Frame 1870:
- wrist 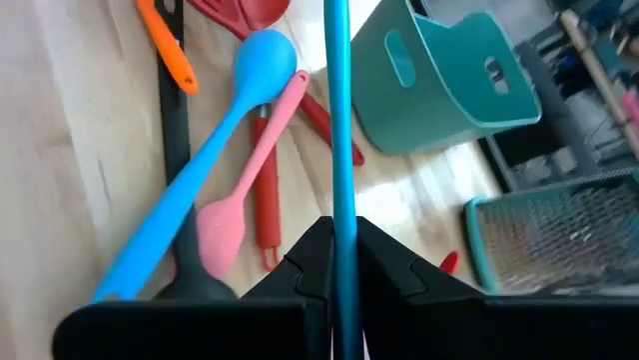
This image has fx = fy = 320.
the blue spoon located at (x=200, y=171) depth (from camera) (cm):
22.1
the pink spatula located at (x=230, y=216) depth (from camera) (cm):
24.3
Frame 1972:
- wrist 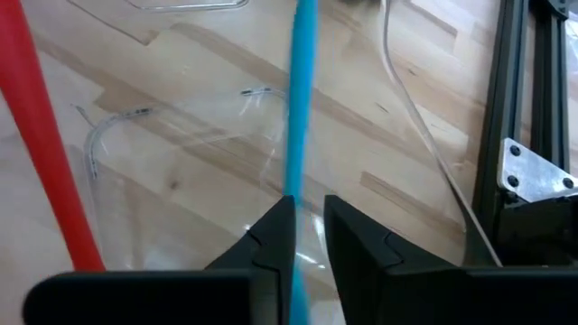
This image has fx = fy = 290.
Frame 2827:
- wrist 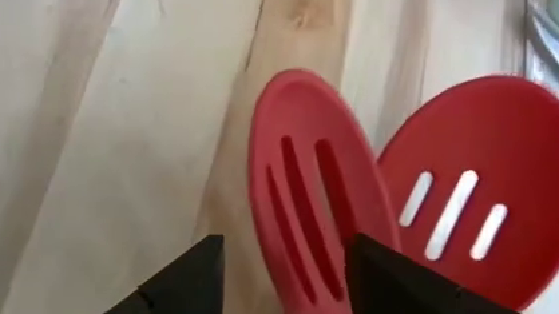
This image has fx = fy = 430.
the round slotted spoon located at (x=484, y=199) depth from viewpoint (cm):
15.6
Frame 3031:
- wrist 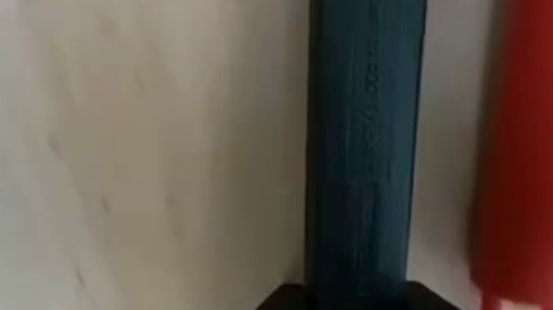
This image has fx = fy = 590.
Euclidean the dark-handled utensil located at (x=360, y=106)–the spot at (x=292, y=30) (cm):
1.8
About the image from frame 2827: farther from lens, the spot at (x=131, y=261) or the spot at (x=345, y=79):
spot at (x=345, y=79)
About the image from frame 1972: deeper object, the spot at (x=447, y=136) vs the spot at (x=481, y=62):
spot at (x=481, y=62)
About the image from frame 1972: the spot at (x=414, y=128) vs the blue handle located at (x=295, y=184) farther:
spot at (x=414, y=128)
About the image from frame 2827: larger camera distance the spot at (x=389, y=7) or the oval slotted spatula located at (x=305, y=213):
spot at (x=389, y=7)
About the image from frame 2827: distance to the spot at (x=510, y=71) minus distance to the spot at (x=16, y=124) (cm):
13.2
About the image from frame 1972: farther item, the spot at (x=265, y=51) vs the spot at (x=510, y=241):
spot at (x=265, y=51)
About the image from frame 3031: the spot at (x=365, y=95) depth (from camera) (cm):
9.0
